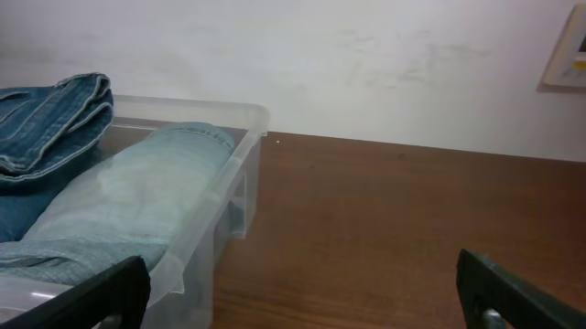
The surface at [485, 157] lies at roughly 57.0cm from the camera.
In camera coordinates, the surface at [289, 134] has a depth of 62.7cm.
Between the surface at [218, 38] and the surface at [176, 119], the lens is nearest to the surface at [176, 119].
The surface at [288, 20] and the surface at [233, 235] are 39.7cm apart.
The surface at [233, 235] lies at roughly 35.1cm from the camera.
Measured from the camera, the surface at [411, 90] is 55.7cm away.
